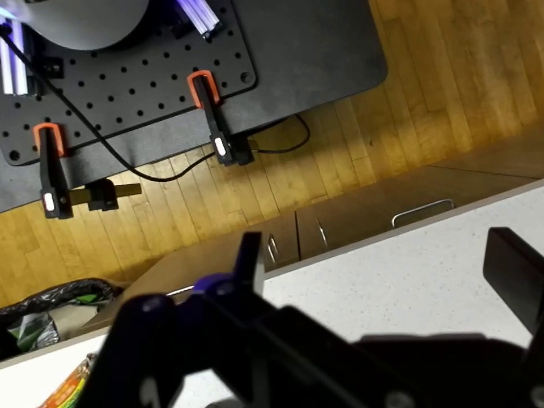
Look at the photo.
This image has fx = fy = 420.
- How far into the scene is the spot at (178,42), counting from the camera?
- about 18.7 inches
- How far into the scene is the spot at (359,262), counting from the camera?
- about 21.4 inches
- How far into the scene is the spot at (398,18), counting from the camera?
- about 51.7 inches
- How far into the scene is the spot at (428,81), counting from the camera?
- about 52.4 inches
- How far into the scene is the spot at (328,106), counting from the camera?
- about 53.3 inches
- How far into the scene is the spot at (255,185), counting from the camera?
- about 55.0 inches
